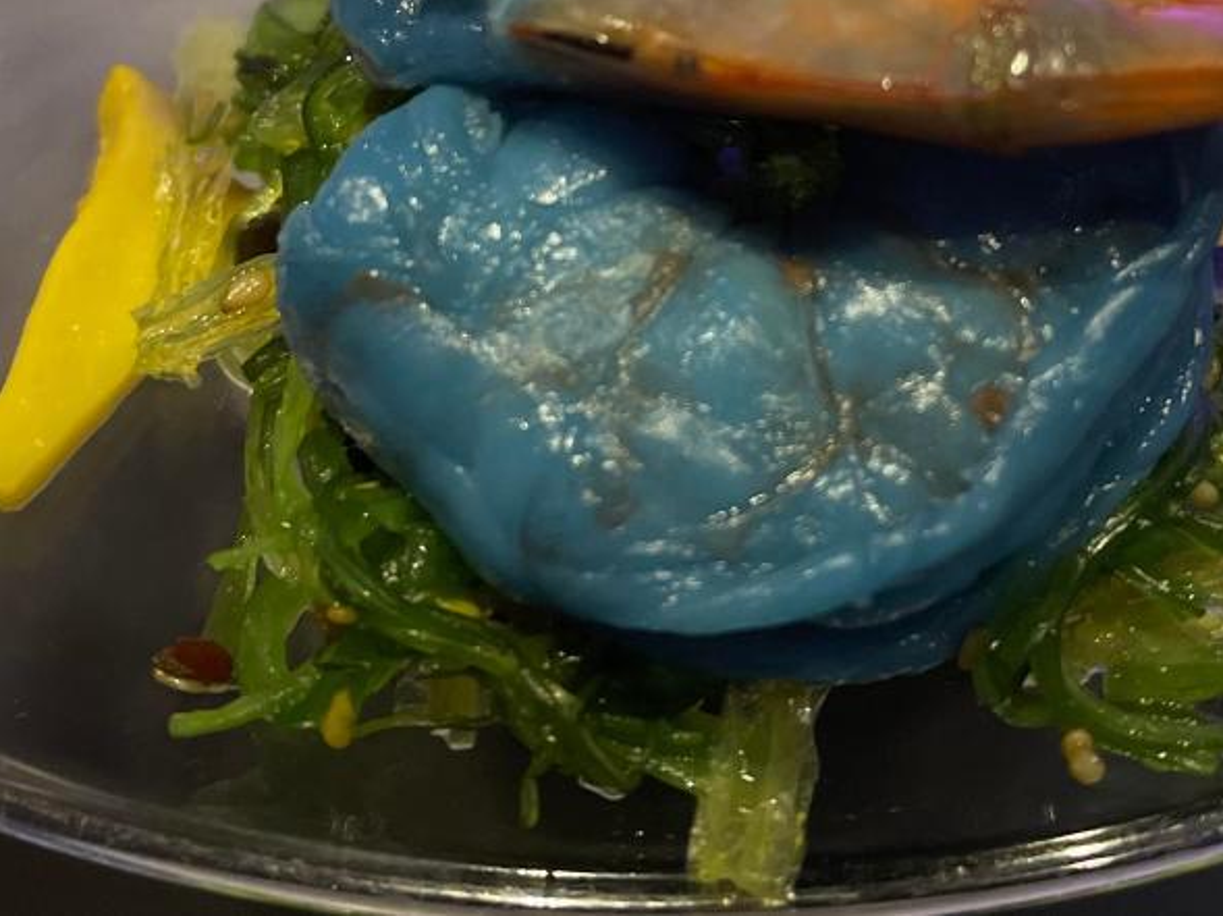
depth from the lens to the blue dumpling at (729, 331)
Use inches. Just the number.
4.3
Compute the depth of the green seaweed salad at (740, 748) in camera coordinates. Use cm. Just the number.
11.9
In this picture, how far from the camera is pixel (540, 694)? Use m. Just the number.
0.119
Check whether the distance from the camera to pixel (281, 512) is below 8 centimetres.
nope
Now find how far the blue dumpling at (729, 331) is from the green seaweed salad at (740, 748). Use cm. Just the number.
2.3
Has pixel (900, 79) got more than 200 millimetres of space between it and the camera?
nope
